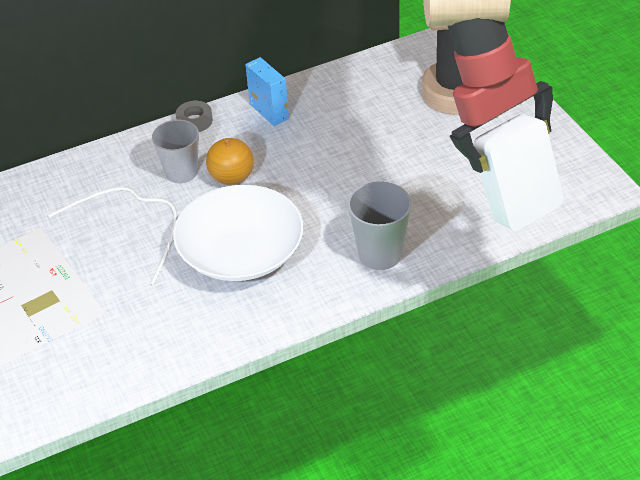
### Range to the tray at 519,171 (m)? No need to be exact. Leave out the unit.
1.5

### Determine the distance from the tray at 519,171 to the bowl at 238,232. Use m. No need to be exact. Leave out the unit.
0.5

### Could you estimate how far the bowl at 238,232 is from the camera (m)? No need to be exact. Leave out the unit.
1.9

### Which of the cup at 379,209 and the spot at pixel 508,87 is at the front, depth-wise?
spot at pixel 508,87

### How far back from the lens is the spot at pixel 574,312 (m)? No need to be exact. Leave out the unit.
2.6

